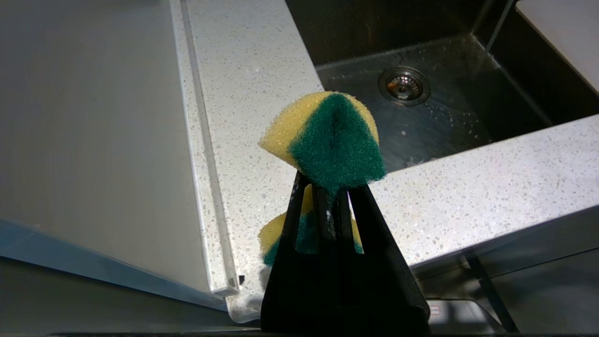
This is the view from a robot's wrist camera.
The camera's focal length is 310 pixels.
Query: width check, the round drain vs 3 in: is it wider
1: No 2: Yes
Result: 2
